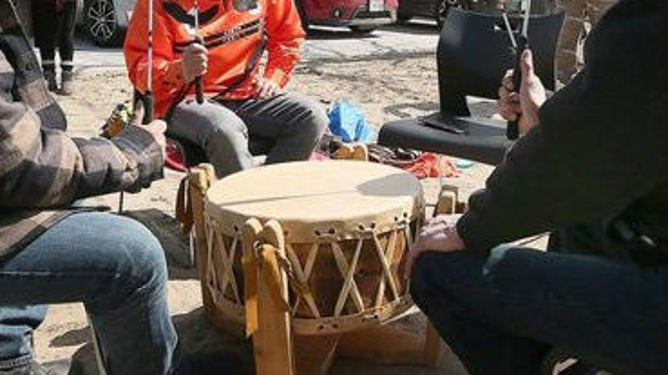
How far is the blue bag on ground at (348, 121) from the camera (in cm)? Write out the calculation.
Endpoints: (327, 128), (376, 128)
Real size ≈ 29.7 cm
Apparent size = 376 - 327 = 49 px
Focal length ≈ 850 px
Depth = focal length · real size / apparent size = 850 · 29.7 / 49 = 515.2 cm
